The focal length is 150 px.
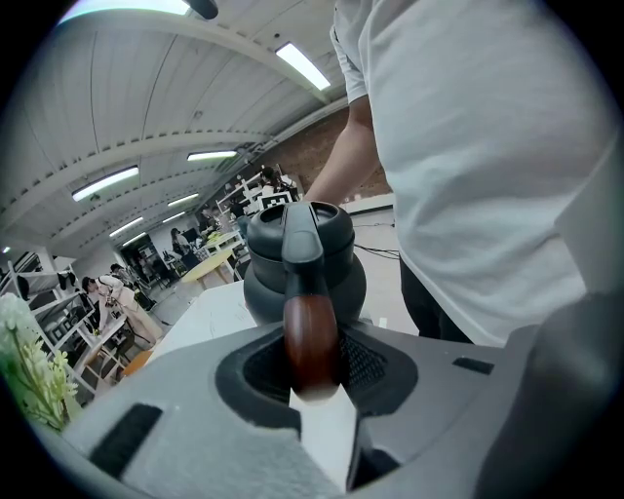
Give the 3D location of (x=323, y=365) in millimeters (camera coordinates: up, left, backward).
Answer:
(-65, -6, -67)

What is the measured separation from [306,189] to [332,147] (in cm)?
132.2

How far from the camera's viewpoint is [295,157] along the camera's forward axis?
3616 mm

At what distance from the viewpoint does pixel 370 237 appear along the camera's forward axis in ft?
7.663

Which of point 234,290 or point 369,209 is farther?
point 369,209

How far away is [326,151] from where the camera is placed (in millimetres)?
3220

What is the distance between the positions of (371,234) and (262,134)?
3.837 meters

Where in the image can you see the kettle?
(304, 260)

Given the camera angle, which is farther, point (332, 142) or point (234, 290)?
point (332, 142)

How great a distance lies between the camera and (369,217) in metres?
3.117

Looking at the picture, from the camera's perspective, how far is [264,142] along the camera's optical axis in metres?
3.533

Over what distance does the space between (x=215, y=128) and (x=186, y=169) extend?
5.822 feet

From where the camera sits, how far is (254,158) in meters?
4.017

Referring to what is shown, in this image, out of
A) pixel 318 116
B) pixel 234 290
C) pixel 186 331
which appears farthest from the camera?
pixel 318 116

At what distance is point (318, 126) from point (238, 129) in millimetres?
1877

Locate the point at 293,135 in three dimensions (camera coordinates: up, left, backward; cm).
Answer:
(294.5, 47.9, -332.7)

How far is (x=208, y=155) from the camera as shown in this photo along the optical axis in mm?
2415

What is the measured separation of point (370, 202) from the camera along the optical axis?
3.306 meters
